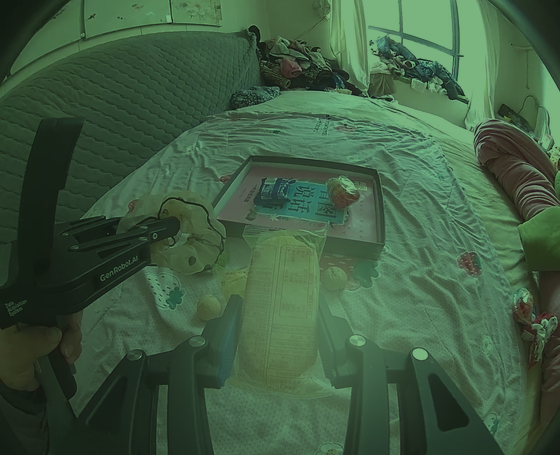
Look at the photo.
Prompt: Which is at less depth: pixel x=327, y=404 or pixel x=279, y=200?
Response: pixel x=327, y=404

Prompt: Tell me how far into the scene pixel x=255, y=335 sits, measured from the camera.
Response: 0.092 meters

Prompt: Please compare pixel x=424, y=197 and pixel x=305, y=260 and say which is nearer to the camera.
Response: pixel x=305, y=260

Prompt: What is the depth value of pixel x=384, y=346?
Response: 0.207 meters

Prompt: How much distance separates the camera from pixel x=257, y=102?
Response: 1.056 meters

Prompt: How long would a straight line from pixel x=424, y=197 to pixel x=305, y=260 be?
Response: 0.434 meters

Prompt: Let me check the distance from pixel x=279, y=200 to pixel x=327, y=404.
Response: 0.335 meters

